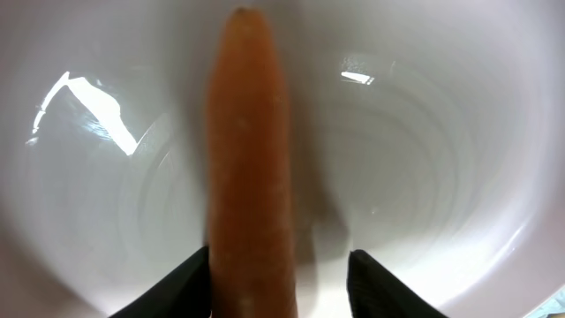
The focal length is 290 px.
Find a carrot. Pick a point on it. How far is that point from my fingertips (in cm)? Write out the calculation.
Where the fingertips would meet: at (280, 261), depth ≈ 9.5 cm
Carrot: at (250, 219), depth ≈ 7.8 cm
Forward = object depth - fingertip depth = 7.8 - 9.5 = -1.7 cm
Right of the fingertips ≈ -0.8 cm
Down from the fingertips ≈ -1.8 cm
Straight-line distance = √(forward² + right² + down²) = √((-1.7)² + (-0.8)² + (-1.8)²) = 2.6 cm
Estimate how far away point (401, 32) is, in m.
0.066
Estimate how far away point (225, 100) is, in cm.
6.7
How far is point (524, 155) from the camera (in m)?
0.086
